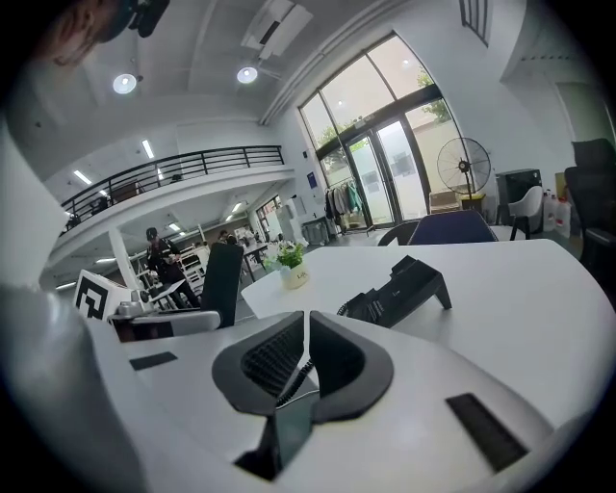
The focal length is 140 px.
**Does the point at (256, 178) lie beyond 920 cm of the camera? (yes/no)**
No

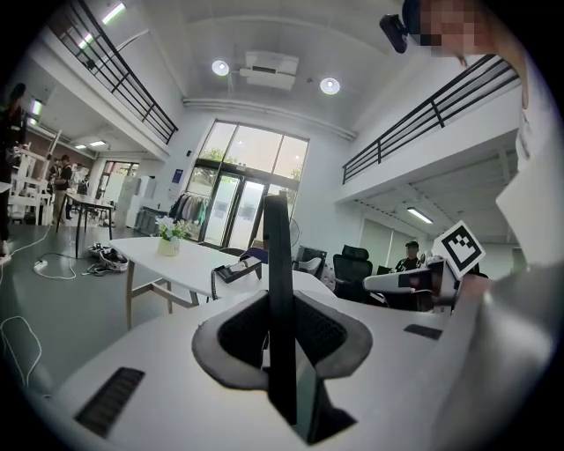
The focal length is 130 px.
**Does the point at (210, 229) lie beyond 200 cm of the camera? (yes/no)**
Yes

